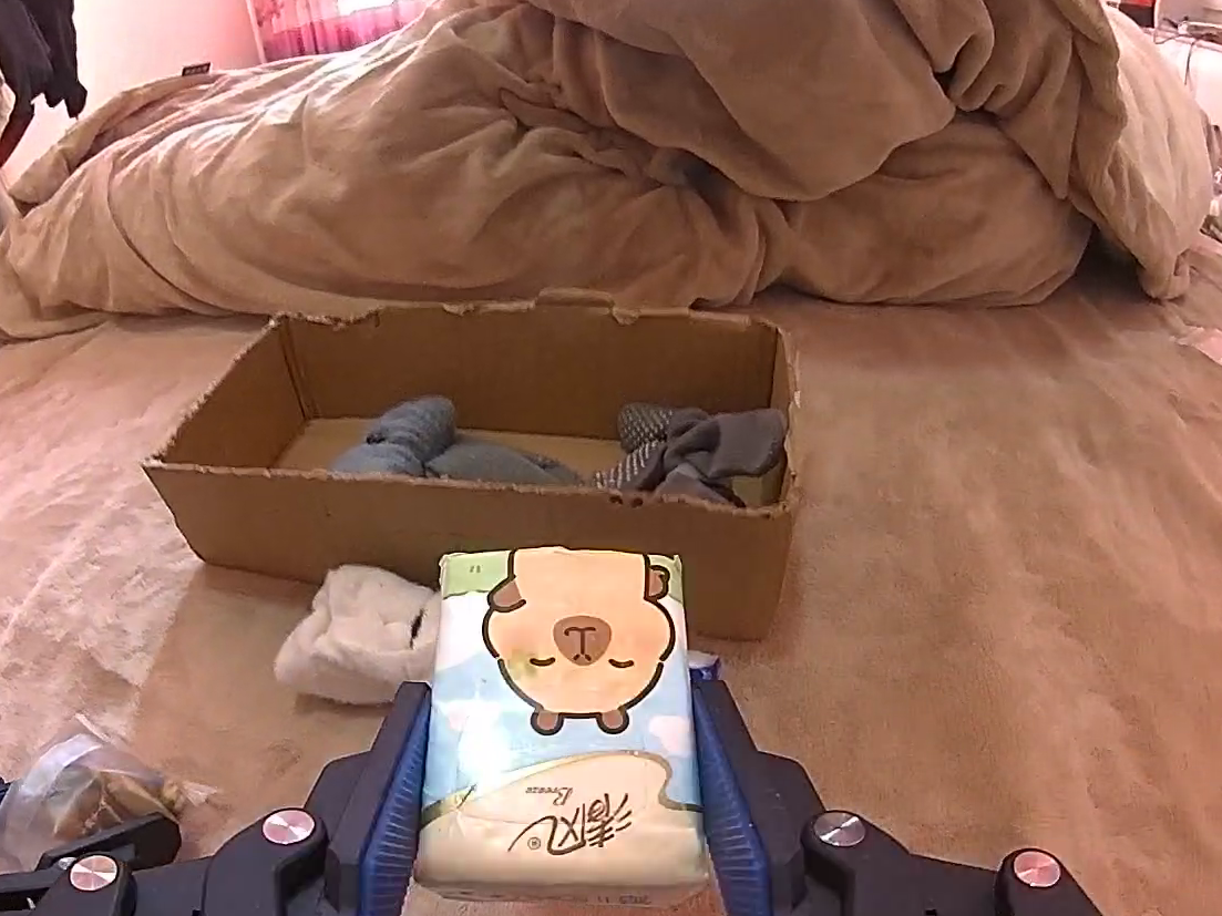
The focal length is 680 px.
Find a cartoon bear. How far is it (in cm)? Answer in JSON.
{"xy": [581, 631], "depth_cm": 11.8}
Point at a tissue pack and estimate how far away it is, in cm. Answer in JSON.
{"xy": [562, 786], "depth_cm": 10.1}
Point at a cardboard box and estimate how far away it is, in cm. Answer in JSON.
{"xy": [544, 376], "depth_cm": 31.8}
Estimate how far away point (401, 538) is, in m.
0.24
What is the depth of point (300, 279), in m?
0.47
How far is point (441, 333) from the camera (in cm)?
31.7
